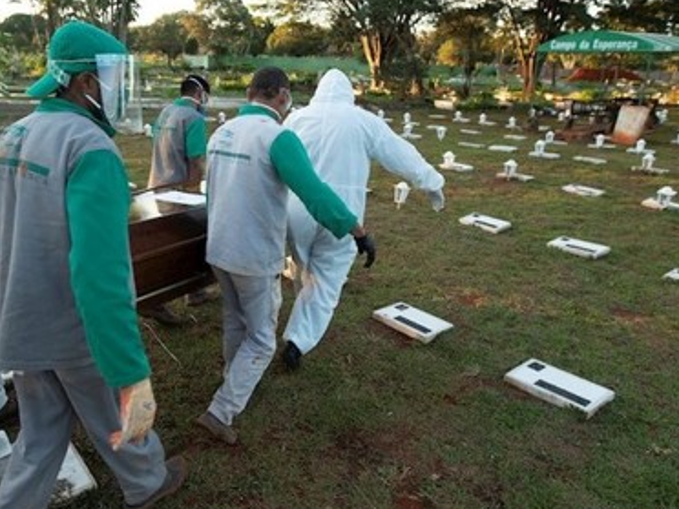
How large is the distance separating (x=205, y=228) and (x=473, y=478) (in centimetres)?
197

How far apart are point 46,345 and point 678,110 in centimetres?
2812

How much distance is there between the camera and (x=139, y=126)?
243cm

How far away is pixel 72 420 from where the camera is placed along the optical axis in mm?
2026

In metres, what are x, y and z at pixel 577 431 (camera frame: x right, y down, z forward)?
(1.32, 0.98, 3.08)

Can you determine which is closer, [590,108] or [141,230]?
[141,230]

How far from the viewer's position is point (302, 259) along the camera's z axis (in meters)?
3.51

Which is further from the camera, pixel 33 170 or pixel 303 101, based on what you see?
pixel 303 101

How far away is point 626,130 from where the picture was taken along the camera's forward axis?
14.8 metres

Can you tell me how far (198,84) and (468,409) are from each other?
3.29 meters

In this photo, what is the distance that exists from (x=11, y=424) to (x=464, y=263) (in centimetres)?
416

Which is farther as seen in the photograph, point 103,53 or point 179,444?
point 179,444

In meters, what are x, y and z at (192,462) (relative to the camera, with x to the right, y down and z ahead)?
(-0.74, 1.05, 2.69)

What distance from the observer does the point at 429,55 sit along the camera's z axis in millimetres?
45839

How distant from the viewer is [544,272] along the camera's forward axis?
5402 millimetres

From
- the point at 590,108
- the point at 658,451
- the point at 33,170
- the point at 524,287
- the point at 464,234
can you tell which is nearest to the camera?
the point at 33,170

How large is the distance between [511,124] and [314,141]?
1440 cm

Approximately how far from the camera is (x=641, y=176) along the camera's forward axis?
10.2 meters

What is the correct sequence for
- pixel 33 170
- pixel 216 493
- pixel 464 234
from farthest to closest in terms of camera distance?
pixel 464 234 → pixel 216 493 → pixel 33 170

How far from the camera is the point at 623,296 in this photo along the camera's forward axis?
493cm

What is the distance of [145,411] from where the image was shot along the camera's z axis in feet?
5.83

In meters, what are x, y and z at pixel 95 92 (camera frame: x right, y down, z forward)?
(-0.82, -0.54, 1.76)

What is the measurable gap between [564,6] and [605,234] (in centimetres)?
2024
